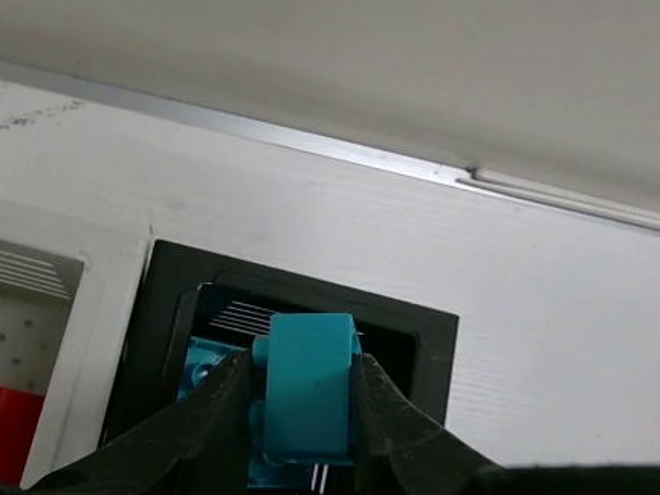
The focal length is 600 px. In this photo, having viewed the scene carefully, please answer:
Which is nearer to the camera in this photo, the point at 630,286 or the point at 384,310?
the point at 384,310

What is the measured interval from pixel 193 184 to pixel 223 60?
6.6cm

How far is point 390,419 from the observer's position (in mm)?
96

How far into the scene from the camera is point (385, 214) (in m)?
0.36

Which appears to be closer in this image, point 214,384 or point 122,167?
point 214,384

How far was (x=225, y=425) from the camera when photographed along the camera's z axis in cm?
10.2

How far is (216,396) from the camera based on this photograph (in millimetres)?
109

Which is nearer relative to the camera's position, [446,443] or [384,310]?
[446,443]

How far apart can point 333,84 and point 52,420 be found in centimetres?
23.2

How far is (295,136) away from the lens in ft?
1.19

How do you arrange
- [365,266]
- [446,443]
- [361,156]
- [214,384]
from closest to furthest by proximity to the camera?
[446,443], [214,384], [365,266], [361,156]

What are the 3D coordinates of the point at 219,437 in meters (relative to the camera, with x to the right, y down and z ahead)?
(-0.018, 0.032, 0.097)

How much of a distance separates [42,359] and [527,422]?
0.893 feet

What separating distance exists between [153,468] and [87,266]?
0.11 metres

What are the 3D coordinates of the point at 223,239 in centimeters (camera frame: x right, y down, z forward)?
(-5.7, -0.4, 32.2)

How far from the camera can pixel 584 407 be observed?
37.2 cm

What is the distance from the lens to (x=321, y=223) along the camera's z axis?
343 millimetres

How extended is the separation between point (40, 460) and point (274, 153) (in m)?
0.22

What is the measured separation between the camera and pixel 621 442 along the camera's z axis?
375mm

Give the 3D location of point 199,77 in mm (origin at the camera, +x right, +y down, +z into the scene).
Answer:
(-72, -93, 338)

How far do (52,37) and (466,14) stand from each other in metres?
0.20

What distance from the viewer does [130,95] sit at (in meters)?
0.33

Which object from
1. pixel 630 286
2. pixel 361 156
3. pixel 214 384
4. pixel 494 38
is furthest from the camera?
pixel 630 286
